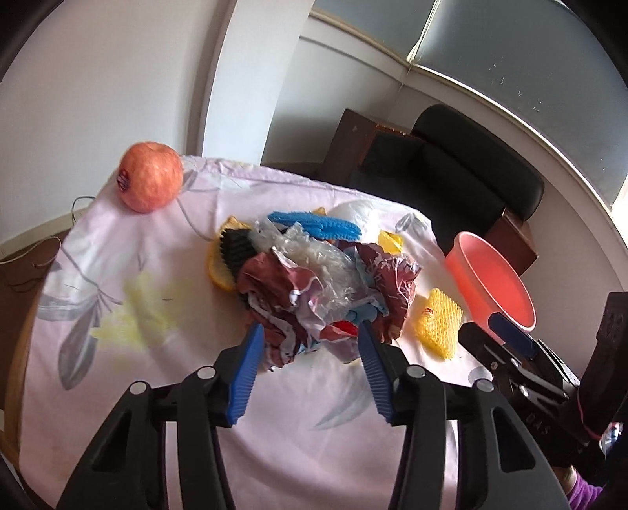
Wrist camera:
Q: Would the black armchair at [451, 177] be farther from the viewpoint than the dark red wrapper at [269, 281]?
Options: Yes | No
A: Yes
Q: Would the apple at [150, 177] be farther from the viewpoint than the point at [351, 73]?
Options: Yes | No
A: No
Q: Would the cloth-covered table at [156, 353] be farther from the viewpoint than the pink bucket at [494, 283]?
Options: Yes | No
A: No
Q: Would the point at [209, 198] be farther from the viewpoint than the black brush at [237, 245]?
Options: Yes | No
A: Yes
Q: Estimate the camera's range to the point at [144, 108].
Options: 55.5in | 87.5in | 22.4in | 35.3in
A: 22.4in
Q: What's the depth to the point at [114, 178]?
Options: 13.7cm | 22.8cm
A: 22.8cm
